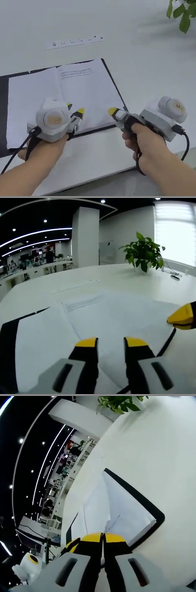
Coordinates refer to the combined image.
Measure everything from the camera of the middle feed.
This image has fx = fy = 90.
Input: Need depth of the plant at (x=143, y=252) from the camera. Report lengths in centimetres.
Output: around 60.9 centimetres
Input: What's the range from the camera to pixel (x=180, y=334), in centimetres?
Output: around 14.3 centimetres
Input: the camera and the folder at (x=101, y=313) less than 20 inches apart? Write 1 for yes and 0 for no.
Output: 1
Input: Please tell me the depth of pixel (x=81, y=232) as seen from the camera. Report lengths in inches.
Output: around 87.4 inches
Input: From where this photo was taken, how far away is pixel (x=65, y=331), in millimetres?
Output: around 192 millimetres
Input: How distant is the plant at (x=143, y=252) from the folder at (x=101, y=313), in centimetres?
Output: around 64.5 centimetres
